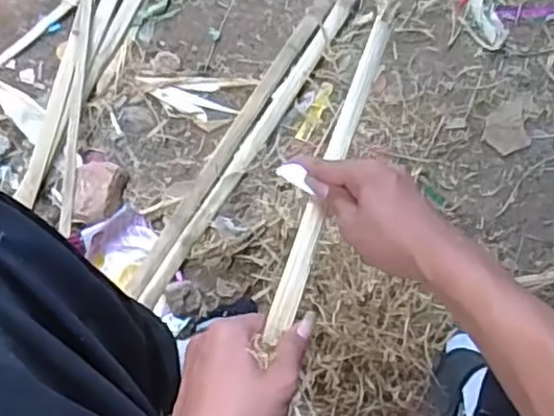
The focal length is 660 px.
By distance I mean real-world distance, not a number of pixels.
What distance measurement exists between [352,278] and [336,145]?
29.3 cm

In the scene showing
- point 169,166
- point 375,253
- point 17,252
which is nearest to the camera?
point 17,252

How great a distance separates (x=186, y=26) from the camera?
984 mm

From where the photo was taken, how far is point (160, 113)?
37.45 inches

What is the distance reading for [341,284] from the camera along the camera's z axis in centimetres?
81.4

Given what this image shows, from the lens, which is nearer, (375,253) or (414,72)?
(375,253)

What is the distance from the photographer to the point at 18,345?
0.350 metres

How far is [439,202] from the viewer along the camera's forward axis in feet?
2.850

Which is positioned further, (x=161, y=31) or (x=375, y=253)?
(x=161, y=31)

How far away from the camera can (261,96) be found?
3.065 feet

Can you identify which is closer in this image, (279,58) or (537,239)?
(537,239)

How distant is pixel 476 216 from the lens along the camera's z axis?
2.827 ft

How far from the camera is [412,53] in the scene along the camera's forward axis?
936 millimetres

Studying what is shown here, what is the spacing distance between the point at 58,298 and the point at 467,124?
0.662m

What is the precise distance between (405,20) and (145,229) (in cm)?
47.2

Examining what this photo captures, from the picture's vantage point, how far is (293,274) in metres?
0.488

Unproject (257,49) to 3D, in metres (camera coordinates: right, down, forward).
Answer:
(-0.028, -0.229, 0.964)

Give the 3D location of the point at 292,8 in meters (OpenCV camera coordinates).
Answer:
(0.023, -0.289, 0.968)

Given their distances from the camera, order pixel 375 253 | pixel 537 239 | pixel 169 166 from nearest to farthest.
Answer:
pixel 375 253 < pixel 537 239 < pixel 169 166

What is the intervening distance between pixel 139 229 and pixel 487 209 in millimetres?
463

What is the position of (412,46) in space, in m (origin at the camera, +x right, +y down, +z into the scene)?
(0.193, -0.229, 0.937)

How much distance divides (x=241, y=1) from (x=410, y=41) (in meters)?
0.256

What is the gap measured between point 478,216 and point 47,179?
0.582m
